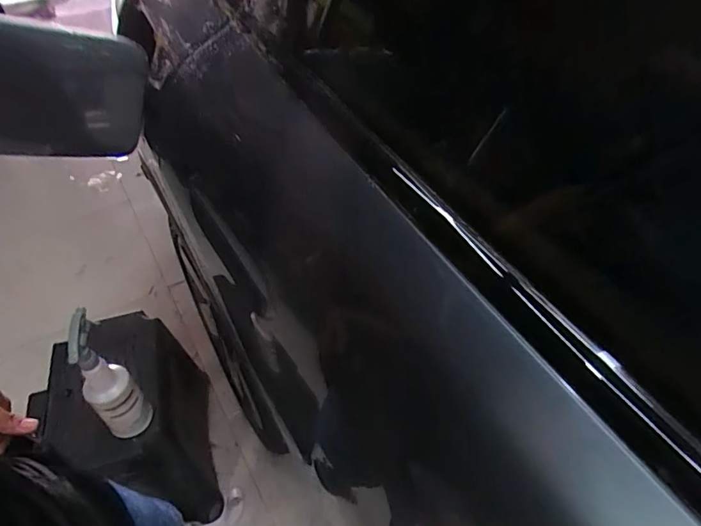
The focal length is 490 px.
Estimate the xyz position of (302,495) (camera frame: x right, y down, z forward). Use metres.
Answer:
(-0.137, 0.658, 1.382)

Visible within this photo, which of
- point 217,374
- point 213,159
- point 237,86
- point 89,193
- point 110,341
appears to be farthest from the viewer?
point 89,193

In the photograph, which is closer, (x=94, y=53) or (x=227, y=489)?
(x=94, y=53)

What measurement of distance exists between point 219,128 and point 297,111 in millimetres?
209

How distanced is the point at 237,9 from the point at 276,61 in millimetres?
127

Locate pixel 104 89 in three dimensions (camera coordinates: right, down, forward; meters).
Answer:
(-0.460, -0.324, 0.914)

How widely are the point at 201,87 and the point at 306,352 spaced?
1.374 feet

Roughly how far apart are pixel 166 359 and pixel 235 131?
2.823 ft

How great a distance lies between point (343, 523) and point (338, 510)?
33mm

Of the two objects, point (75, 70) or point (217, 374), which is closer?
point (75, 70)

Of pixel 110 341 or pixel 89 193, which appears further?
pixel 89 193

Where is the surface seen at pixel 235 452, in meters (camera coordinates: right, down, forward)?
(-0.358, 0.589, 1.515)

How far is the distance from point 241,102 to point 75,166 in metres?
2.336

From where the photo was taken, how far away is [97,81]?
0.914 meters

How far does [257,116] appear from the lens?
0.622 metres

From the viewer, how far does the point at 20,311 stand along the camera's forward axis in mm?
2303

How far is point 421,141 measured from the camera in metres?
0.907

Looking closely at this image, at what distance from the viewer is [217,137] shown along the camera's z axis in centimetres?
70.8

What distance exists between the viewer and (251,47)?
2.019 ft

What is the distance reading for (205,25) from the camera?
712mm

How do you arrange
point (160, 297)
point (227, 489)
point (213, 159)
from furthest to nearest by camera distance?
1. point (160, 297)
2. point (227, 489)
3. point (213, 159)

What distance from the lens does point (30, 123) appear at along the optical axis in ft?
2.815

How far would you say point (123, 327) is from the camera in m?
1.267
